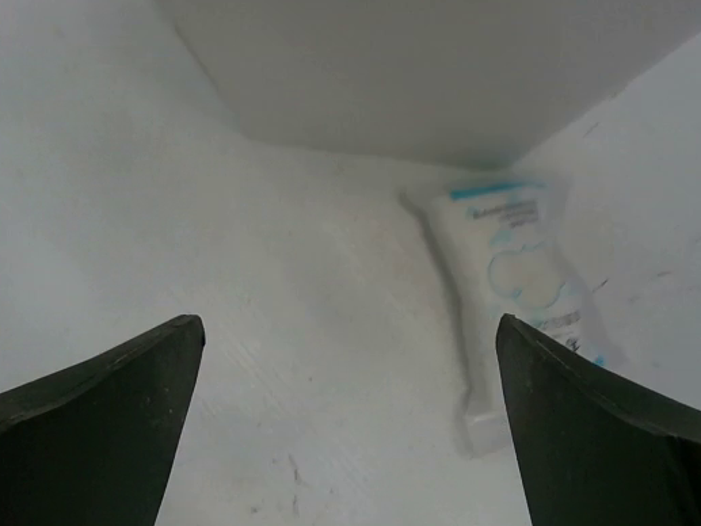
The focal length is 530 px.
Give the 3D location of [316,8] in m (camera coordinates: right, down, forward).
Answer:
(-0.012, -0.087, 0.183)

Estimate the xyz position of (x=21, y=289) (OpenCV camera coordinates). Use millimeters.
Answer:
(-205, 17, 336)

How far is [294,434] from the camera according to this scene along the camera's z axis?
332 mm

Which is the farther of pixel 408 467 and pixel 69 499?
pixel 408 467

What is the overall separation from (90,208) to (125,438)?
0.269 m

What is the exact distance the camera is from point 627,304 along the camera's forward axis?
332 millimetres

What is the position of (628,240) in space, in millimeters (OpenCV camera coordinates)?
(179, -14, 333)

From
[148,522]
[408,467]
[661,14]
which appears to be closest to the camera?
[148,522]

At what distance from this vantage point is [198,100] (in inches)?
13.31

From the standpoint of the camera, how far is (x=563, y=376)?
99 mm

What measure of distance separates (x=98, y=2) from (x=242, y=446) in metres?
0.294

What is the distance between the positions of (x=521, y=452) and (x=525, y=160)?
0.808ft

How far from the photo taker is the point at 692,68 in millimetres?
336

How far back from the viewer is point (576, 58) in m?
0.188

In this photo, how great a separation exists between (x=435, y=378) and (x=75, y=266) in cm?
23.7

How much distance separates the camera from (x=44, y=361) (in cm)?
33.5

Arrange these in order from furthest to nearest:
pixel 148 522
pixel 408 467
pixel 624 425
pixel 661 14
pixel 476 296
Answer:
pixel 408 467 > pixel 476 296 > pixel 661 14 > pixel 148 522 > pixel 624 425

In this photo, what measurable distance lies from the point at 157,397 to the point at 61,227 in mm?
261

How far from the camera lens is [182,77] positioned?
0.339 metres

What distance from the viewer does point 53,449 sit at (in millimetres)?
82

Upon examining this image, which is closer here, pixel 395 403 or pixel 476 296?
pixel 476 296

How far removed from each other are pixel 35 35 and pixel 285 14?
236 mm

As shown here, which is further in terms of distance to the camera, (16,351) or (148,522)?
(16,351)
